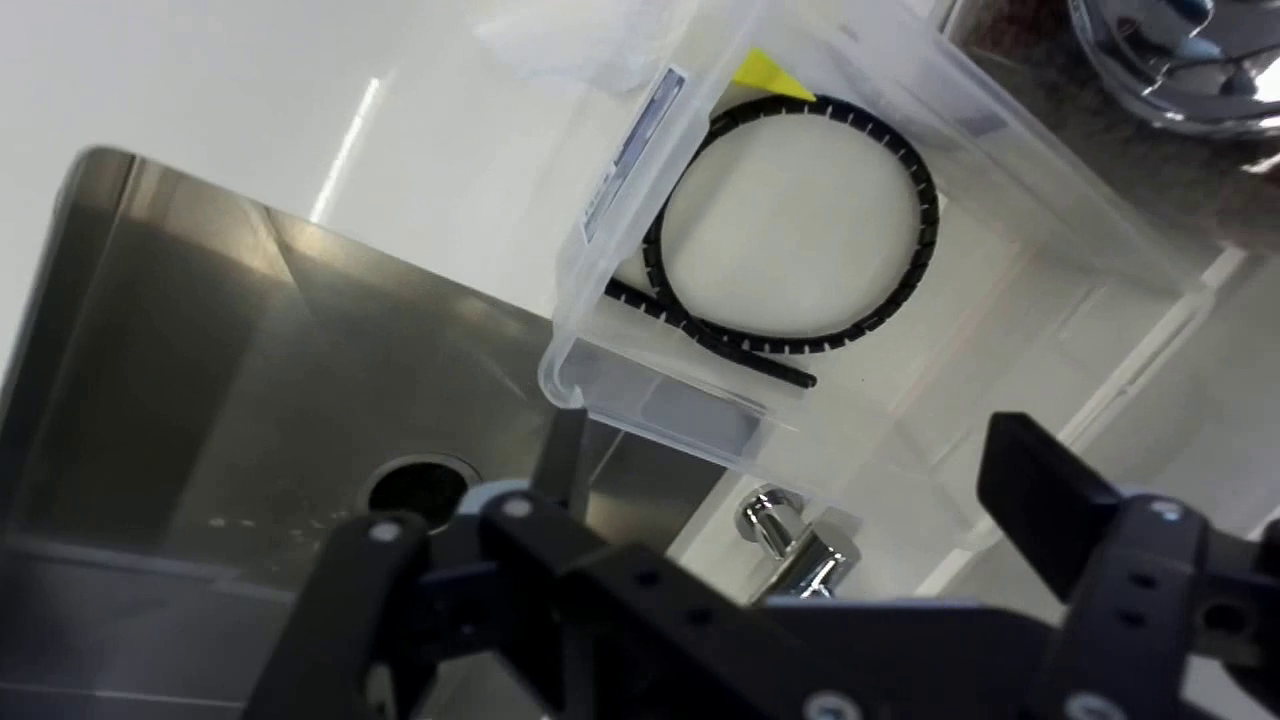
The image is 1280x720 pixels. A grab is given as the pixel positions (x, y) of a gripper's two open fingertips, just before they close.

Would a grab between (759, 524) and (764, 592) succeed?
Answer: No

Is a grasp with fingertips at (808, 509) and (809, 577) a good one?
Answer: Yes

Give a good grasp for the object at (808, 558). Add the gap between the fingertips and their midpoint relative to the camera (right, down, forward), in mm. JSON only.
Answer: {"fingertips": [[752, 568], [860, 538]], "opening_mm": 89, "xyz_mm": [124, 145, 560]}

